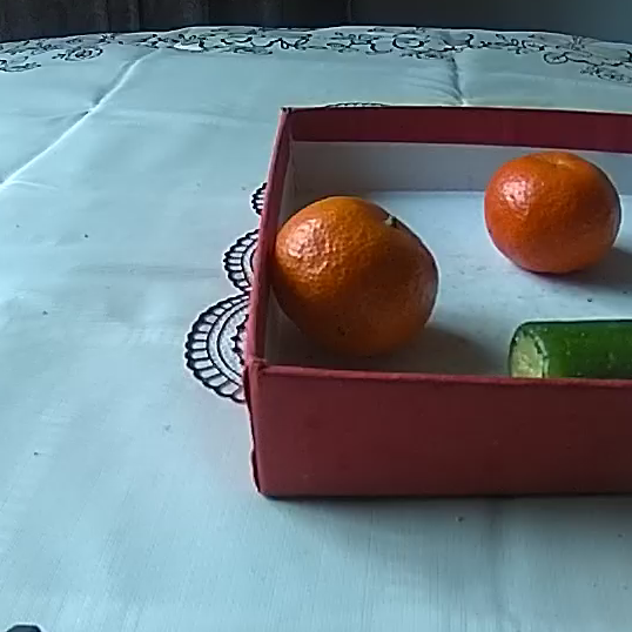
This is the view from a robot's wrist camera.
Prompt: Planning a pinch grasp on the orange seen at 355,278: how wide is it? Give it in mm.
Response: 44 millimetres

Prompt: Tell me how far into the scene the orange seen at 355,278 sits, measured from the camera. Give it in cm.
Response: 21.6 centimetres

